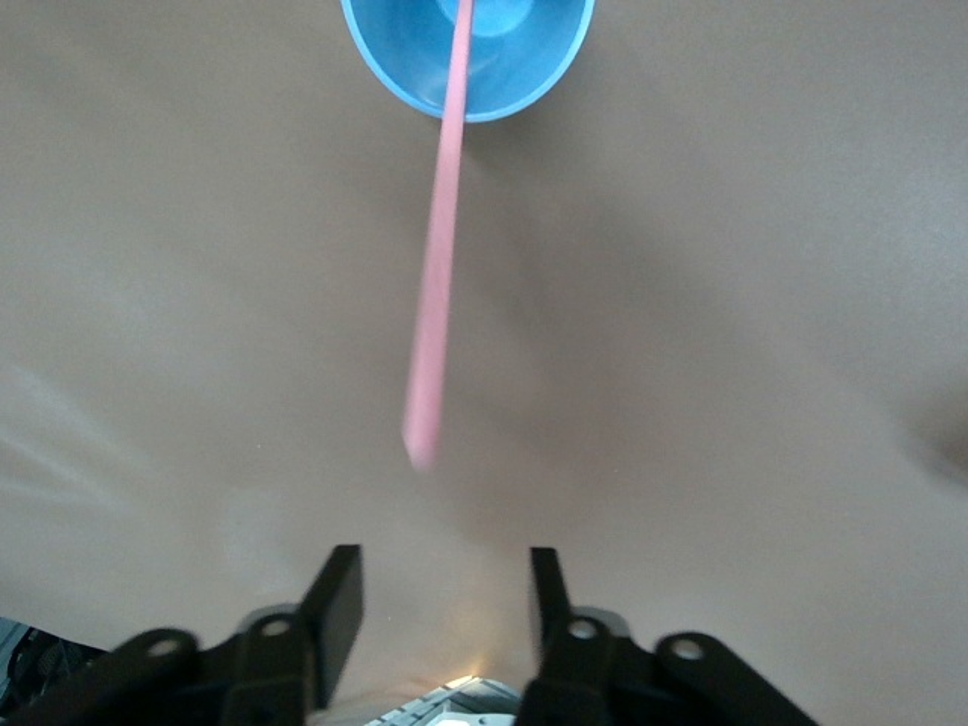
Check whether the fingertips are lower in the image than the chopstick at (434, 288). Yes.
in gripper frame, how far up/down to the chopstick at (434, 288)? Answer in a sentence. The up/down offset of the chopstick at (434, 288) from the tool axis, in the gripper's own frame, is 81 mm up.
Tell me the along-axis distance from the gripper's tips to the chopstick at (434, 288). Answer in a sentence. The approach depth from the fingertips to the chopstick at (434, 288) is about 6 mm.
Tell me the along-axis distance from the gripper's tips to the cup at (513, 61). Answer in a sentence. The approach depth from the fingertips to the cup at (513, 61) is about 98 mm.
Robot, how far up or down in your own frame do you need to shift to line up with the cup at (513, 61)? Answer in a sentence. In gripper coordinates, the vertical delta from the gripper's pointing axis to the cup at (513, 61) is 175 mm up.
